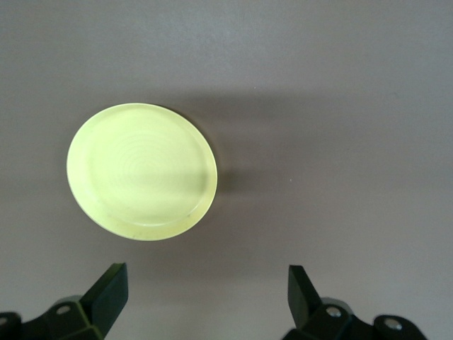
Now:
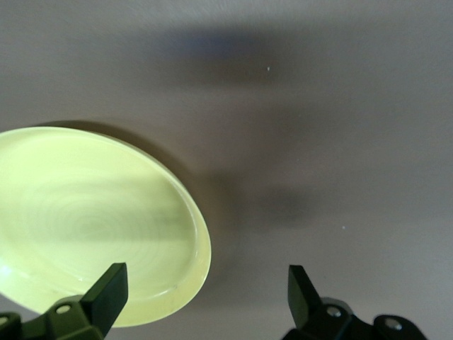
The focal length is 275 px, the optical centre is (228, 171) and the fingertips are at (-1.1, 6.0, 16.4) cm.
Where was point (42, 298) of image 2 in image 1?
[101, 217]
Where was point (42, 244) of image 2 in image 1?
[110, 179]
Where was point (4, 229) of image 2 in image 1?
[91, 167]
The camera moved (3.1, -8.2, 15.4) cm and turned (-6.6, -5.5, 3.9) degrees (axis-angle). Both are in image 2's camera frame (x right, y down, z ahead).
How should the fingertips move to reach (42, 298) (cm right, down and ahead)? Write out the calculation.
Same point in image 1: (101, 217)
Lens distortion: small
Without the rotation = (101, 217) rotated by (6.6, 5.5, -3.9) degrees = (135, 191)
Shift in y = 191 - 298 = -107 px
Pixels from centre = 191 - 171 = 20 px
Depth = (focal length * move down - pixels from centre * move ahead) / shift = (275 * (-8.2) - 20 * 15.4) / (-107) = (-2255 - 308) / (-107) = -2563 / (-107) = 24.0 cm
Right of the camera: about -16.5 cm
Down from the camera: about 11.3 cm
From the fingertips = (right, down, depth) - fingertips = (-16.5, 11.3, 24.0) - (-1.1, 6.0, 16.4) = (-15.4, 5.3, 7.6) cm
Between the fingers? no
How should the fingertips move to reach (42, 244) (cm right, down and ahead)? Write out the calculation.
Same point in image 1: (110, 179)
Lens distortion: small
Without the rotation = (110, 179) rotated by (6.6, 5.5, -3.9) degrees = (140, 154)
Shift in x = 140 - 42 = 98 px
Pixels from centre = 140 - 228 = -88 px
Depth = (focal length * move right - pixels from centre * move ahead) / shift = (275 * 3.1 - (-88) * 15.4) / 98 = (852.5 - (-1355.2)) / 98 = 2207.7 / 98 = 22.5 cm
Right of the camera: about -15.4 cm
Down from the camera: about 6.1 cm
From the fingertips = (right, down, depth) - fingertips = (-15.4, 6.1, 22.5) - (-1.1, 6.0, 16.4) = (-14.3, 0.1, 6.1) cm
Between the fingers? no
